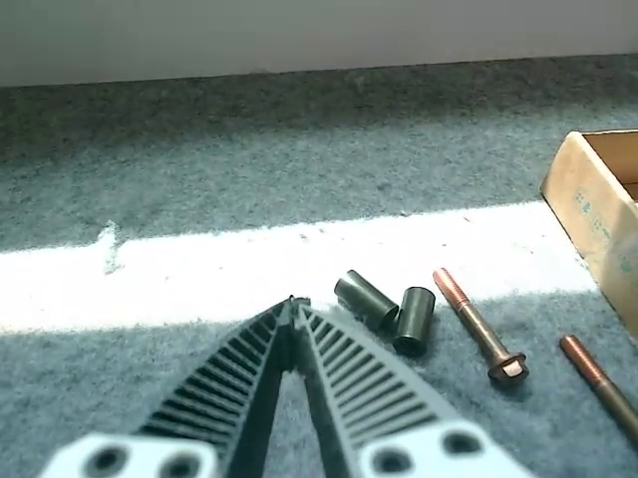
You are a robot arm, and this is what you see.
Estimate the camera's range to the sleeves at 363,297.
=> 242 mm from the camera.
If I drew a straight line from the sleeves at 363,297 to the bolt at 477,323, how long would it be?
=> Straight line: 62 mm.
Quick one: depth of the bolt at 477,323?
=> 240 mm.
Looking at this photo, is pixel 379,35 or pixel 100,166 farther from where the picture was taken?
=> My answer is pixel 379,35.
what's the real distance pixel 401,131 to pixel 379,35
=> It comes to 115 mm.
